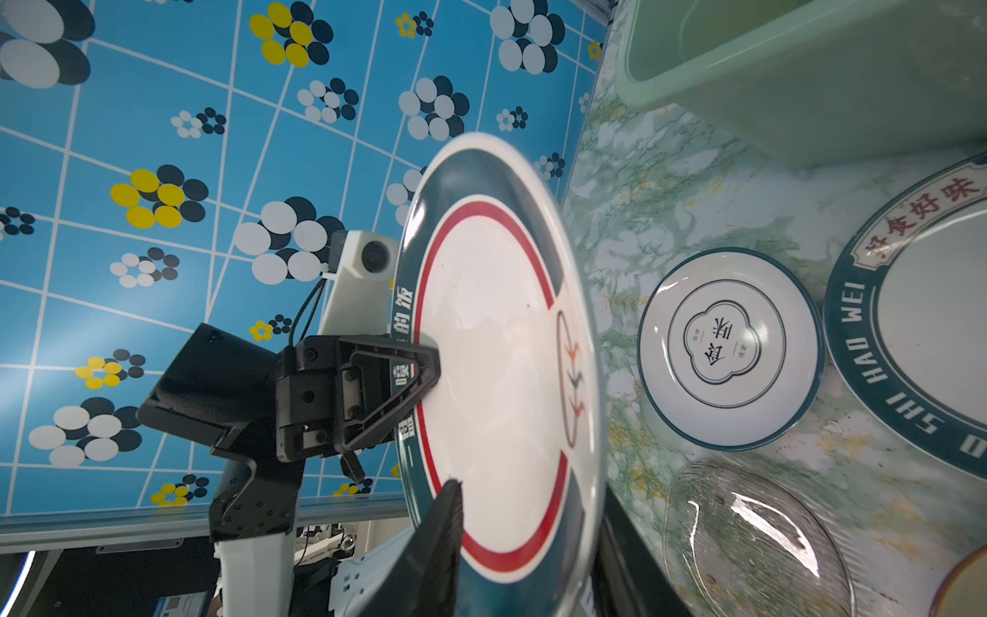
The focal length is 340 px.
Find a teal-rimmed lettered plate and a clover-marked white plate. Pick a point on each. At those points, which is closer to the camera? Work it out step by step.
Teal-rimmed lettered plate: at (906, 292), depth ≈ 23.5 cm
Clover-marked white plate: at (728, 337), depth ≈ 33.6 cm
Compare the depths: 23.5 < 33.6
Closer to the camera: teal-rimmed lettered plate
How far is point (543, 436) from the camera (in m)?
0.11
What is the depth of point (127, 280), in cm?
48.4
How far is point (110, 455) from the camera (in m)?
0.53
